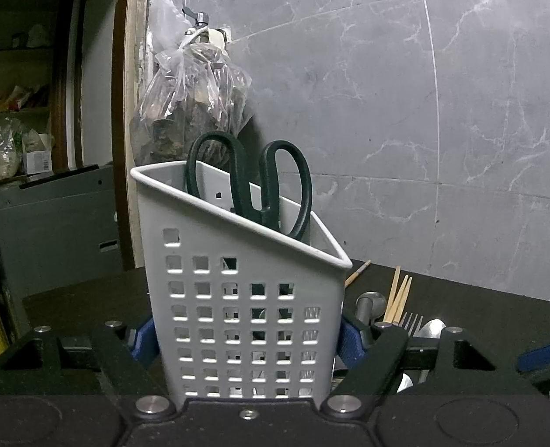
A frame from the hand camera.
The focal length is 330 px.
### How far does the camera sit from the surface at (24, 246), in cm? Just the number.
80.3

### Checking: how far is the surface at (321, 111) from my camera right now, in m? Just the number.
0.545

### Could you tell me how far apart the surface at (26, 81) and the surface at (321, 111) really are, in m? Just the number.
1.771

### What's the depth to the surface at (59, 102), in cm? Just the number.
145.6

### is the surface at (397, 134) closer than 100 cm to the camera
yes

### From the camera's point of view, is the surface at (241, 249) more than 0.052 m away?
yes

